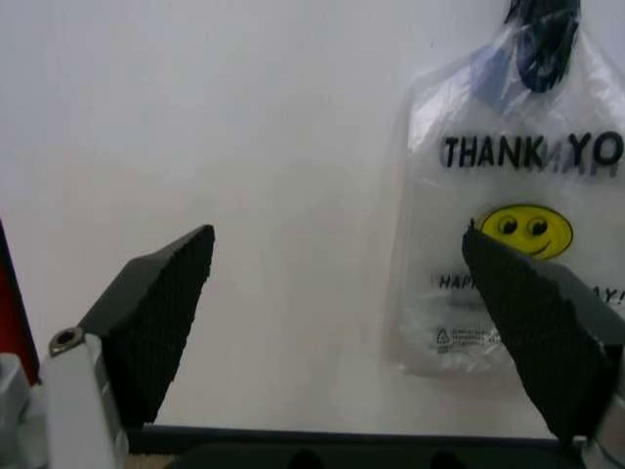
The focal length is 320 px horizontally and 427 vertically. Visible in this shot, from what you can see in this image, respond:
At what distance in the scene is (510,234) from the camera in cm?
43.8

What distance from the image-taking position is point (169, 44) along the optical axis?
16.70 inches

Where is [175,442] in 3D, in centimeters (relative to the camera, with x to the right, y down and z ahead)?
(-26.1, 29.6, 60.3)

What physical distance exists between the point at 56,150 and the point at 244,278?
0.31 m

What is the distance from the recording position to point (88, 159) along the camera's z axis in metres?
0.47

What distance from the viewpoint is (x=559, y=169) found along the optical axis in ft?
1.33

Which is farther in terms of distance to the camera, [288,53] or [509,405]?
[509,405]

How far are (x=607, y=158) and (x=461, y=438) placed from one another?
412mm

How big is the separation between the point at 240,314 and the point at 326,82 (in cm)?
30.6

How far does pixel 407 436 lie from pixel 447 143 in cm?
41.2

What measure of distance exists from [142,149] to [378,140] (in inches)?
13.55

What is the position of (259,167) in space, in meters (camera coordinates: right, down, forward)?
(-0.076, -0.076, 0.465)

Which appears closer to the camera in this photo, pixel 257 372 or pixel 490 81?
pixel 490 81

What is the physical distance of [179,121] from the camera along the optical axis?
45.0 cm

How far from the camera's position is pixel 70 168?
47.2cm

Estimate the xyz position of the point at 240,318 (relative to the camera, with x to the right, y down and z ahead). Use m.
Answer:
(-0.119, 0.103, 0.532)

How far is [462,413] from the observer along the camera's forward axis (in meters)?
0.57

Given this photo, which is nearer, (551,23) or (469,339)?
(551,23)

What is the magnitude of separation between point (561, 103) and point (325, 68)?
0.30m

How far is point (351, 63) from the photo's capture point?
1.398 ft

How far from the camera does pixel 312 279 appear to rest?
0.51 meters
